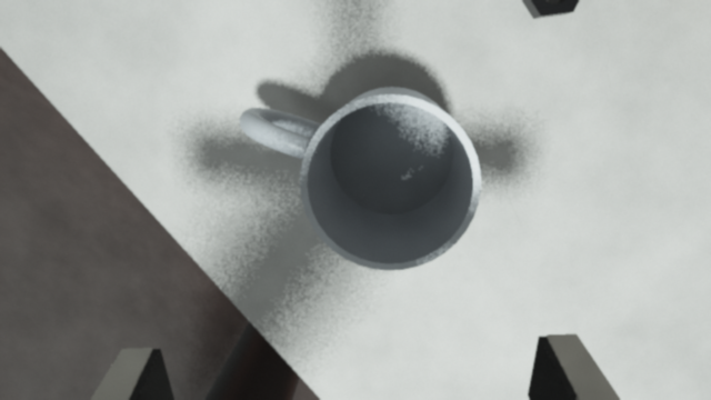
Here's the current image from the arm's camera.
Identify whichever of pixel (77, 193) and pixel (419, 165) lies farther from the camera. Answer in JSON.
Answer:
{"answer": "pixel (77, 193)"}
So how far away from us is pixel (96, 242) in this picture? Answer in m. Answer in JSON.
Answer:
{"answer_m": 0.631}
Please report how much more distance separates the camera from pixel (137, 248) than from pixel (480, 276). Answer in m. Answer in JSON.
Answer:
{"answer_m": 0.406}
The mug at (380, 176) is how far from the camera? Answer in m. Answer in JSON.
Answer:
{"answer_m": 0.269}
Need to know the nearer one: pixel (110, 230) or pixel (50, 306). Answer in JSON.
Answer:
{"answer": "pixel (50, 306)"}
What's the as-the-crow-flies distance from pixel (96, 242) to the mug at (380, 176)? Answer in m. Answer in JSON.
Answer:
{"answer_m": 0.505}
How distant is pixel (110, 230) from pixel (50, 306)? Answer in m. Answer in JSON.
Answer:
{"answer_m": 0.165}
